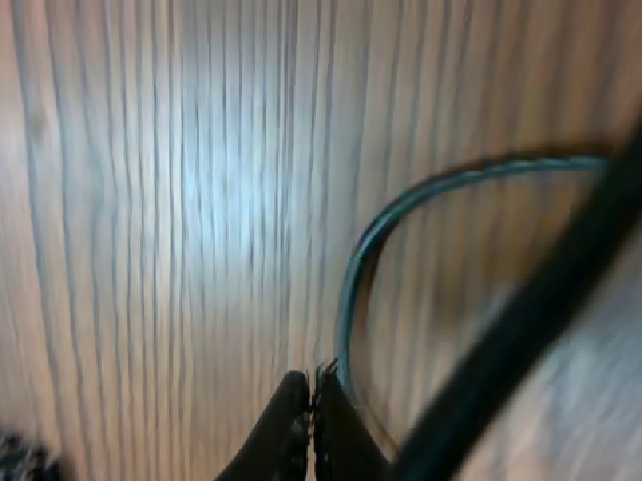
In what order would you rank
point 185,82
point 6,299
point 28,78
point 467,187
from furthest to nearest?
1. point 6,299
2. point 28,78
3. point 185,82
4. point 467,187

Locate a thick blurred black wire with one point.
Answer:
(554, 269)

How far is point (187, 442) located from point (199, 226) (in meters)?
0.093

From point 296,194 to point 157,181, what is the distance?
1.91 inches

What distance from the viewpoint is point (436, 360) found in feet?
0.392

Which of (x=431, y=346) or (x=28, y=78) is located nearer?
(x=431, y=346)

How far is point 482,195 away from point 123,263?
0.122m

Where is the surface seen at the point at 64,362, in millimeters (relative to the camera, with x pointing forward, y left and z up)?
(185, 111, -53)

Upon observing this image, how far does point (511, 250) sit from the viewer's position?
10.3 cm

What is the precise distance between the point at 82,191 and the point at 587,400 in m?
0.166

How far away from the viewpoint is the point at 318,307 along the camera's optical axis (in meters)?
0.129

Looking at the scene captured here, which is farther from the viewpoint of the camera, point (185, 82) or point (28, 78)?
point (28, 78)

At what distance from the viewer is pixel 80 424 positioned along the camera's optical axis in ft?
0.641

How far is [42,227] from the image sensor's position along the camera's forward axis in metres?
0.165

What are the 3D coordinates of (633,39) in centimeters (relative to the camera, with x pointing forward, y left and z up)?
(8.4, -6.1, 3.9)

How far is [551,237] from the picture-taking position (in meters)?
0.099

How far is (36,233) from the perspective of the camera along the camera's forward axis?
0.167 meters

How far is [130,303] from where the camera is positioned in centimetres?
15.9
